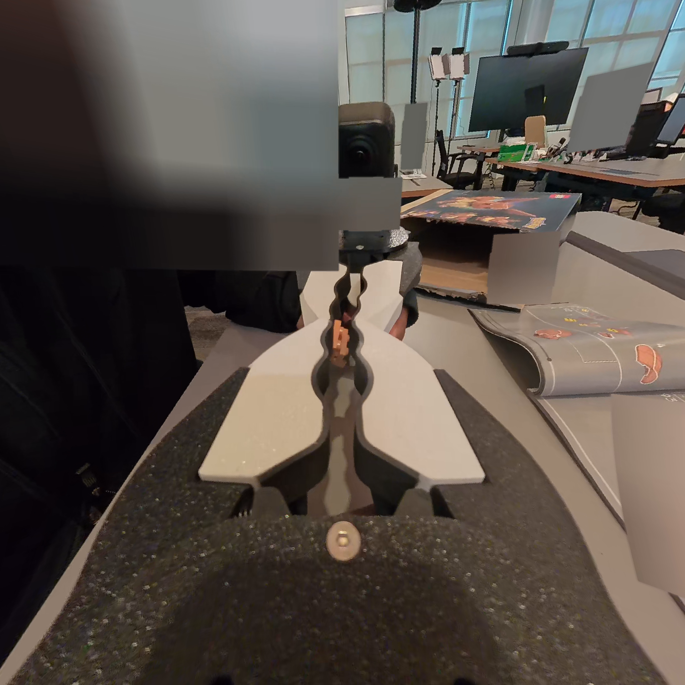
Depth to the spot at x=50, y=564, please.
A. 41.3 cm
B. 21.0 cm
B
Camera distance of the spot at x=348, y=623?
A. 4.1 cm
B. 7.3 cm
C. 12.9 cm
A
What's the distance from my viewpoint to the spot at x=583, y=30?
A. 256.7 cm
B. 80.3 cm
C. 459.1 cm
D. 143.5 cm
C
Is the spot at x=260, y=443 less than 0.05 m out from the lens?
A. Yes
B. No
B
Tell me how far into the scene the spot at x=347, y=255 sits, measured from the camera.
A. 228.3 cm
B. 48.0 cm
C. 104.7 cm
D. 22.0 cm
D
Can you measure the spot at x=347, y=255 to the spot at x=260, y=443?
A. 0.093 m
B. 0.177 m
B
